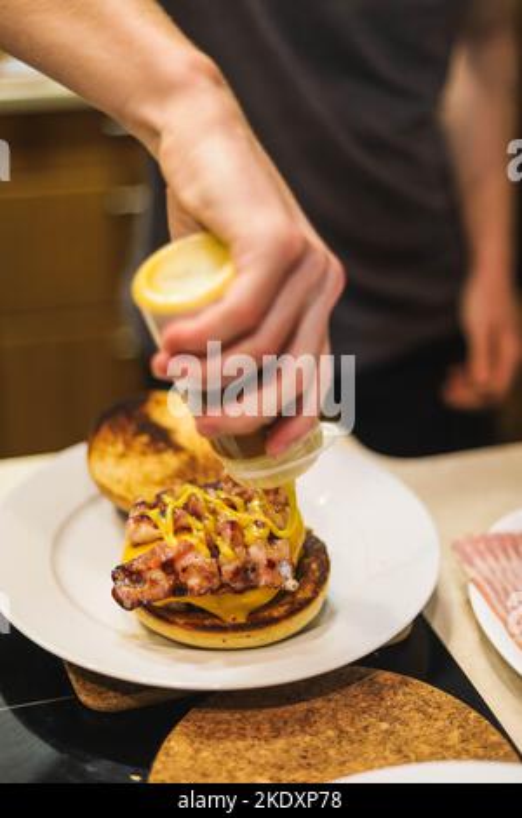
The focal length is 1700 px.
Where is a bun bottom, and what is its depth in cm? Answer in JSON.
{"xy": [258, 620], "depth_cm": 93.4}
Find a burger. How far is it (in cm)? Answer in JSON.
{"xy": [221, 566], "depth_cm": 92.4}
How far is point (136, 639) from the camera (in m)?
0.94
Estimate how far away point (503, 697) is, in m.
0.93
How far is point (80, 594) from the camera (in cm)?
99.2
